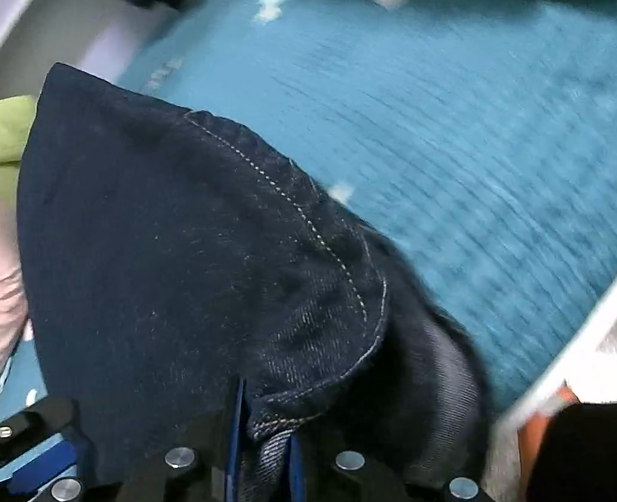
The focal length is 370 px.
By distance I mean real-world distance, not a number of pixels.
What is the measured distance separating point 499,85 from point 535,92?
2.2 centimetres

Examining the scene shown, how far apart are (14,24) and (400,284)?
1202 mm

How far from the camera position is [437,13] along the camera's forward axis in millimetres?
226

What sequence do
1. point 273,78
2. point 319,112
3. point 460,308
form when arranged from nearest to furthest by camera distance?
point 460,308 < point 319,112 < point 273,78

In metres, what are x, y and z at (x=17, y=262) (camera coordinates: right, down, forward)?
(-0.527, 0.005, 0.527)

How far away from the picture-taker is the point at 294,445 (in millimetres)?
80

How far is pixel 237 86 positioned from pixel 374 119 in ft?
0.67

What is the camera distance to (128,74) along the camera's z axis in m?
0.82

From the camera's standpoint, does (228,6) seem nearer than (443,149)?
No

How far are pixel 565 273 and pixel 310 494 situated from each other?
0.14 metres

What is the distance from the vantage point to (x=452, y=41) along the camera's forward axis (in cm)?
20.9

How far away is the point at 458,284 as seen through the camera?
0.16m

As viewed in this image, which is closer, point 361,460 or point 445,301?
point 361,460

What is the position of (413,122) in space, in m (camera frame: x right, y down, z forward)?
(0.063, -0.076, 0.205)

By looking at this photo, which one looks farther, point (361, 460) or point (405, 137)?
point (405, 137)

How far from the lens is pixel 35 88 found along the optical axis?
0.83 meters

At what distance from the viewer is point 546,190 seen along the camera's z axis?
0.476 ft

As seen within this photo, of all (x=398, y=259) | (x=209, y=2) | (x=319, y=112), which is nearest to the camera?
(x=398, y=259)

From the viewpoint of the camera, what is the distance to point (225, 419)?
8.9cm

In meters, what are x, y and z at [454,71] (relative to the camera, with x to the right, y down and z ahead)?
(0.093, -0.113, 0.199)

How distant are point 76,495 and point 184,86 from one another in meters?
0.53

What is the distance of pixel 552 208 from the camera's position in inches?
5.55

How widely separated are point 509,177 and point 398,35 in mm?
155
